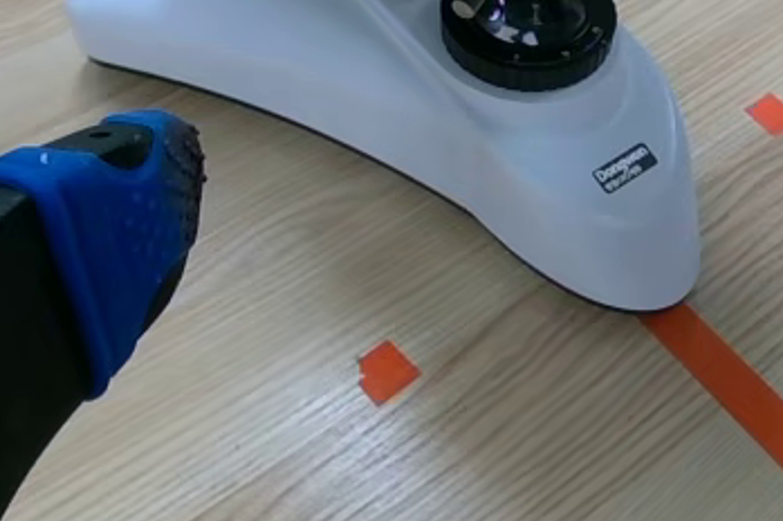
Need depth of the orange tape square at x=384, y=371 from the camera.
approximately 12.9 in
